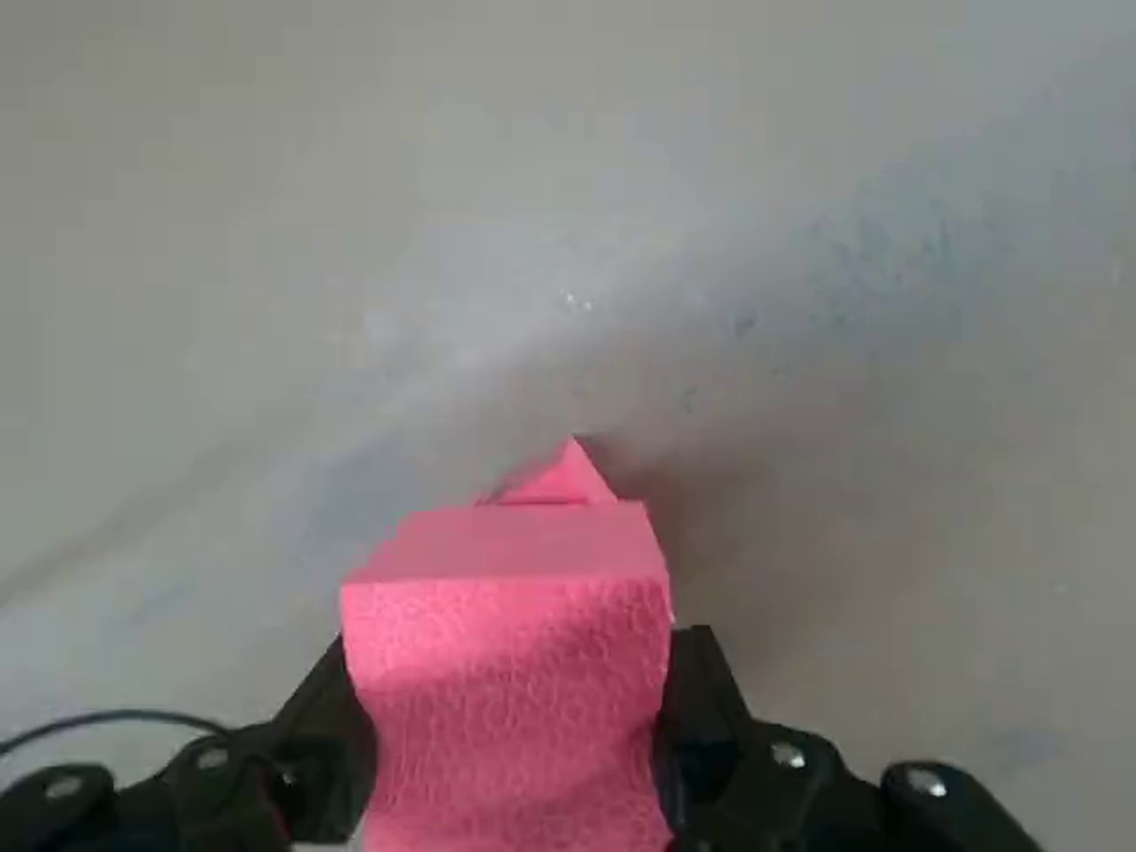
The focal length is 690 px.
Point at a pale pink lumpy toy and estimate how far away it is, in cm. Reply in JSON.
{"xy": [506, 625], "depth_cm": 11.4}
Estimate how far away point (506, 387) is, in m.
0.248
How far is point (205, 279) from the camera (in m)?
0.247
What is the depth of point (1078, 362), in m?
0.241
